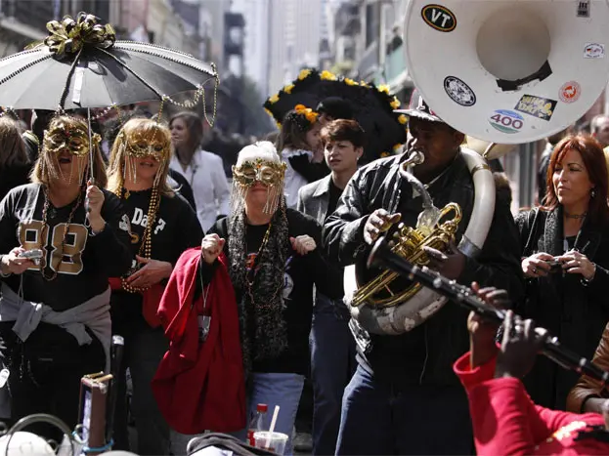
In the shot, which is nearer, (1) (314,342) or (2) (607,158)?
(1) (314,342)

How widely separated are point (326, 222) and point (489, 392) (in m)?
1.42

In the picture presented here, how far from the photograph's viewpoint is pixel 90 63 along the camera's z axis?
4913 millimetres

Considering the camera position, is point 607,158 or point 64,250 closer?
point 64,250

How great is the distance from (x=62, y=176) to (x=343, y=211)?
159cm

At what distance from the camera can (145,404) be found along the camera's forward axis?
554 centimetres

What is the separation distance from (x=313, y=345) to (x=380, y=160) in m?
1.54

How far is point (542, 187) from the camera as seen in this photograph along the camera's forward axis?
7266 millimetres

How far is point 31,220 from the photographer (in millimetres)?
5031

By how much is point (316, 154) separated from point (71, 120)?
2.31 m

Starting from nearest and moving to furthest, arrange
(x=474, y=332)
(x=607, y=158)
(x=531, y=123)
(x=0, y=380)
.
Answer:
1. (x=474, y=332)
2. (x=531, y=123)
3. (x=0, y=380)
4. (x=607, y=158)

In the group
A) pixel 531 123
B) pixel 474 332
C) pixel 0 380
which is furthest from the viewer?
pixel 0 380

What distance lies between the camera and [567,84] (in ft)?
12.9

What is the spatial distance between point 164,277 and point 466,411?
6.64 feet

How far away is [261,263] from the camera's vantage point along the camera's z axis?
5.04m

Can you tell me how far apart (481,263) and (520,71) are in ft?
2.43

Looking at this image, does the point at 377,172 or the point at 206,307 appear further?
the point at 206,307

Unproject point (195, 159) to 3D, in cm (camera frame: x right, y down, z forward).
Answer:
(-86, -54, 837)

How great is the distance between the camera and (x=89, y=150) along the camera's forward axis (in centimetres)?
513

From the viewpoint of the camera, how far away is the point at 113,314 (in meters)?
5.55

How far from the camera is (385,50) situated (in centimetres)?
5138

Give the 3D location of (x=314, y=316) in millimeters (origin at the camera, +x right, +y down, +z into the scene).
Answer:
(51, 465, 5579)

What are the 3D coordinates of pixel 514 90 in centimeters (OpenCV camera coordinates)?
(78, -51, 397)
